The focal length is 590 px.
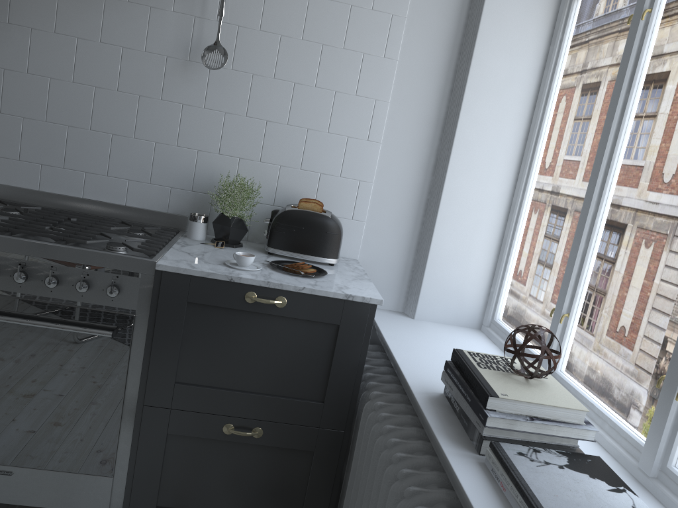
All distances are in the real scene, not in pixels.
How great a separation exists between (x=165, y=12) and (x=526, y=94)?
1448 mm

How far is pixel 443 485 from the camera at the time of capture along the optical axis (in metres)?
1.49

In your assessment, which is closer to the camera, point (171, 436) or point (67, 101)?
point (171, 436)

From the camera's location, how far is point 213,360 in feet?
6.24

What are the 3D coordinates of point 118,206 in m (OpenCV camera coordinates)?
(-0.88, -0.19, 2.35)

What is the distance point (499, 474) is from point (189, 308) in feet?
3.46

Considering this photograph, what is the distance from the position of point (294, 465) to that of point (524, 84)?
1.70m

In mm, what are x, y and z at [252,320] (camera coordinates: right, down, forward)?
(-278, 214, 1890)

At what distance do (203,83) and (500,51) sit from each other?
1175 millimetres

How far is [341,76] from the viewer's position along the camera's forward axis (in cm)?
236

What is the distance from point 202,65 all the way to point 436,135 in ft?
3.21

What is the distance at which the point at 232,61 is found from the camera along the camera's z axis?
2302mm

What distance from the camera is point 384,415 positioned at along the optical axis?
70.5 inches

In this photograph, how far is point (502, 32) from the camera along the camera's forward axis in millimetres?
2301

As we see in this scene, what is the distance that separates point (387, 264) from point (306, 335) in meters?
0.72

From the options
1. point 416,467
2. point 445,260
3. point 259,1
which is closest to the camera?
point 416,467

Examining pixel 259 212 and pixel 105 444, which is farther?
pixel 259 212

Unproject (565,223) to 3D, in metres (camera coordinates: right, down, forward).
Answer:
(0.79, -0.11, 2.06)

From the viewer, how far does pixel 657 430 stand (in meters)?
1.40

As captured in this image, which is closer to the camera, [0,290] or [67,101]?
[0,290]

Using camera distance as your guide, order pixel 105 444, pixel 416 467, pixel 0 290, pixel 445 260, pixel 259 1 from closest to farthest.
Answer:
pixel 416 467
pixel 0 290
pixel 105 444
pixel 259 1
pixel 445 260

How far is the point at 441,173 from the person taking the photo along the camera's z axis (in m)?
2.42

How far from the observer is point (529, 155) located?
2364 millimetres
